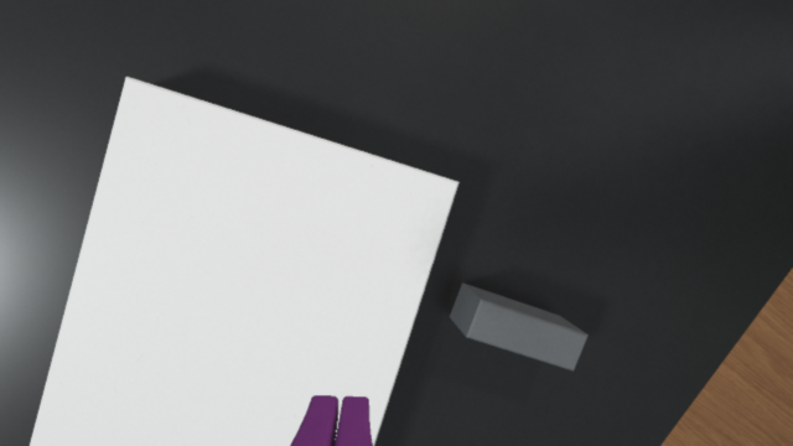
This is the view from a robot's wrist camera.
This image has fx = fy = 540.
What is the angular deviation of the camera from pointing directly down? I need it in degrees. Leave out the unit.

12

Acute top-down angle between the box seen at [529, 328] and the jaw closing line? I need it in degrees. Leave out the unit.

19

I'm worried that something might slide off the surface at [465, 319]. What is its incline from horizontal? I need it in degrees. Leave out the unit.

90

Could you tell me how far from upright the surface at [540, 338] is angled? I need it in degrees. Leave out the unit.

90

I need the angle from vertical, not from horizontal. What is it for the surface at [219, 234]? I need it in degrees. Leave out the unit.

90

